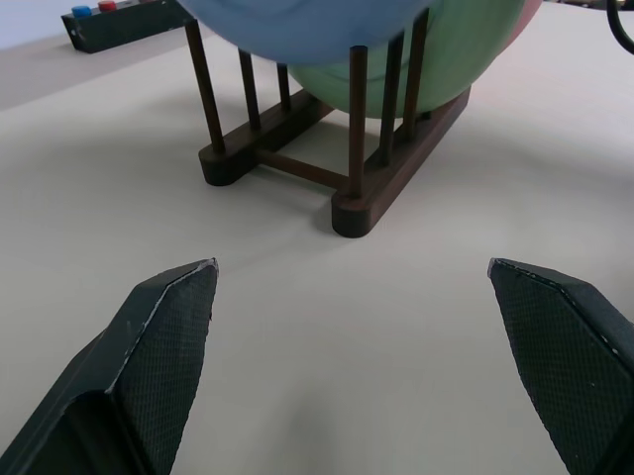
For pixel (122, 308) versus the rack at (296, 163), closer to the camera is pixel (122, 308).
For pixel (399, 190) versus pixel (290, 23), the deeper object is pixel (399, 190).
From the lens, pixel (324, 457) is about 11.9 cm away.
Along the camera's viewing axis, pixel (366, 241) is 19.4 cm out.
A straight line from pixel (217, 190) to the rack at (296, 163) would be 5.0 cm long.
In camera coordinates, pixel (217, 190) has a depth of 23.1 cm.
Pixel (351, 233) sits 19.6 cm from the camera.
